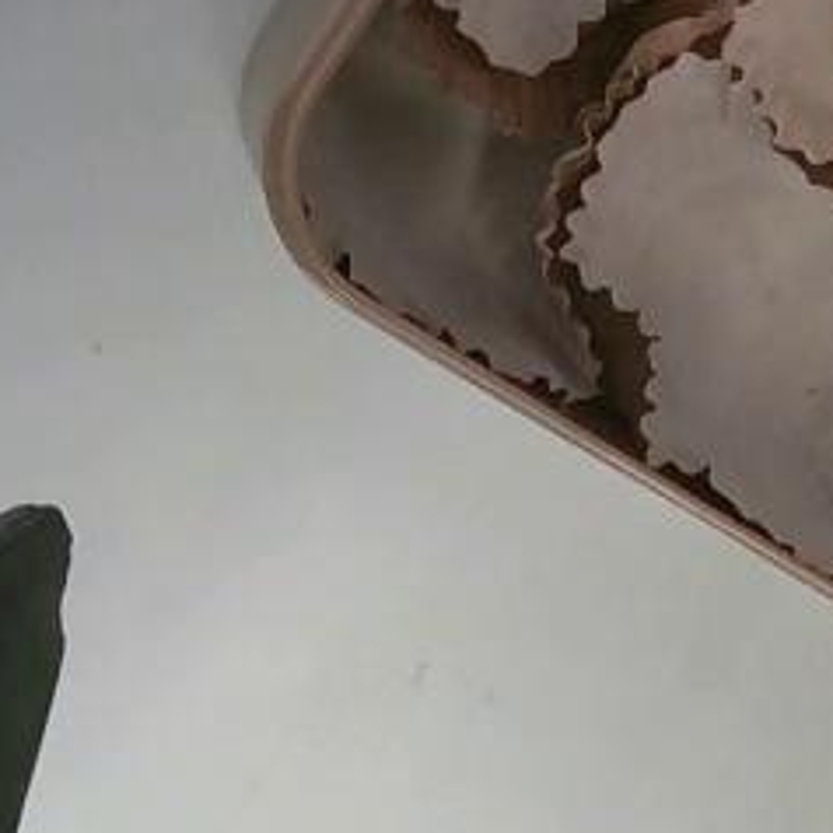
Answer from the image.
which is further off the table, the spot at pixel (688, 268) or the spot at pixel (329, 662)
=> The spot at pixel (688, 268).
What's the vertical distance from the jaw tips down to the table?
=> 3.4 inches.
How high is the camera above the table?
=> 8.7 inches.
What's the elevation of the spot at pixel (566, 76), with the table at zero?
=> 0.7 inches.
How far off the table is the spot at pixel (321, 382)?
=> 0.0 inches.
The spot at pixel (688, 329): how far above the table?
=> 1.0 inches.
